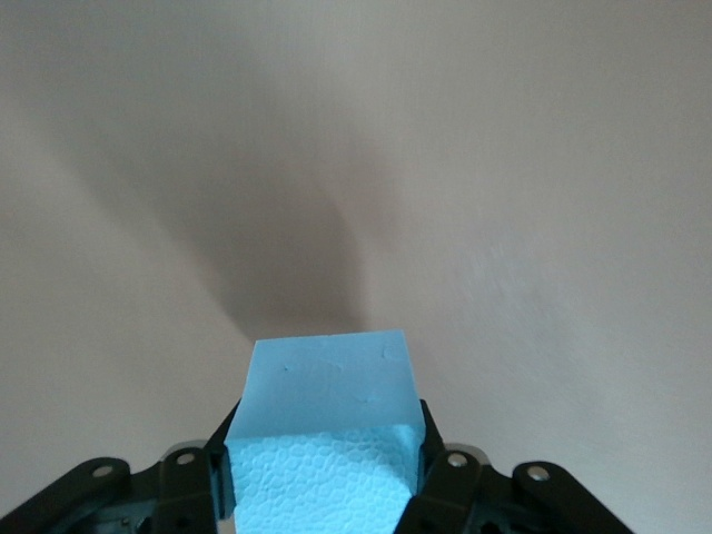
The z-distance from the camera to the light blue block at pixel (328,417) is 12.6 centimetres.
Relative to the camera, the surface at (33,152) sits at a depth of 20.8 centimetres.
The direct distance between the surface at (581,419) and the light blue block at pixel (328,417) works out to 19.1 centimetres.
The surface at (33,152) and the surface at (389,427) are 21.4 centimetres apart.
